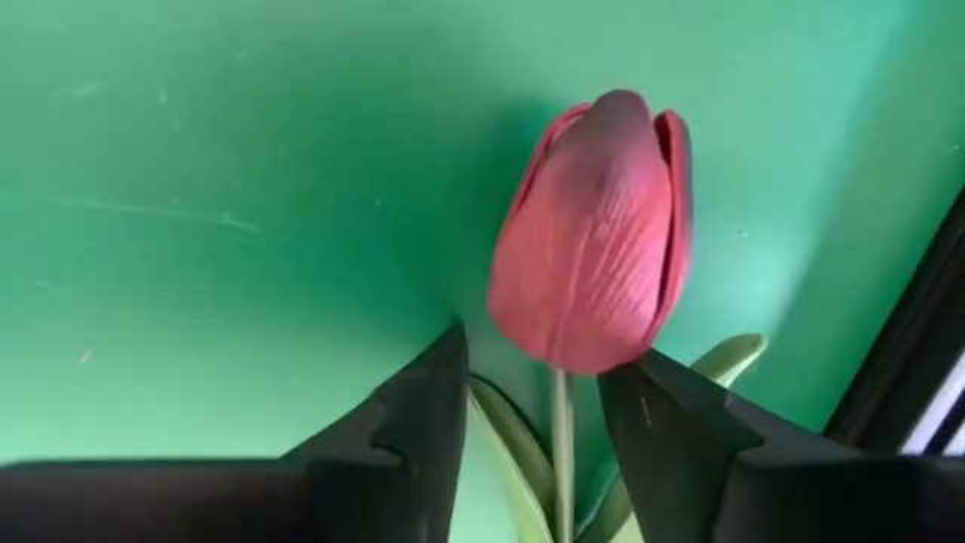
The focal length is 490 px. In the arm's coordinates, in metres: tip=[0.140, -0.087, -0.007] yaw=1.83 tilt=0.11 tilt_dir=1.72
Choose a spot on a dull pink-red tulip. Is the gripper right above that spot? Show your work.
Dull pink-red tulip: at (593, 227)
Going straight down, the gripper lands at: (527, 350)
Error right in the image: about 0.003 m
Error up in the image: about 0.036 m
Image right, in the arm's axes = (cos(yaw), sin(yaw)) = (cos(1.83), sin(1.83)) = (-0.256, 0.967)
Image up, in the arm's axes = (-sin(yaw), cos(yaw)) = (-0.967, -0.256)
Move = error right * image right + error up * image up = 0.003 * (-0.256, 0.967) + 0.036 * (-0.967, -0.256) = (-0.036, -0.006) m
Target = tip + move = (0.140, -0.087) + (-0.036, -0.006) = (0.104, -0.093) m
Distance to move = sqrt((-0.036)^2 + (-0.006)^2) = 0.036 m
Lined up (within 0.02 m)? 0.036 >= 0.02, so no
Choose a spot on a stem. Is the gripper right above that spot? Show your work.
Stem: at (561, 438)
Going straight down, the gripper lands at: (527, 350)
Error right in the image: about 0.009 m
Error up in the image: about -0.022 m
Image right, in the arm's axes = (cos(yaw), sin(yaw)) = (cos(1.83), sin(1.83)) = (-0.256, 0.967)
Image up, in the arm's axes = (-sin(yaw), cos(yaw)) = (-0.967, -0.256)
Move = error right * image right + error up * image up = 0.009 * (-0.256, 0.967) + (-0.022) * (-0.967, -0.256) = (0.019, 0.014) m
Target = tip + move = (0.140, -0.087) + (0.019, 0.014) = (0.159, -0.073) m
Distance to move = sqrt(0.019^2 + 0.014^2) = 0.024 m
Lined up (within 0.02 m)? 0.024 >= 0.02, so no
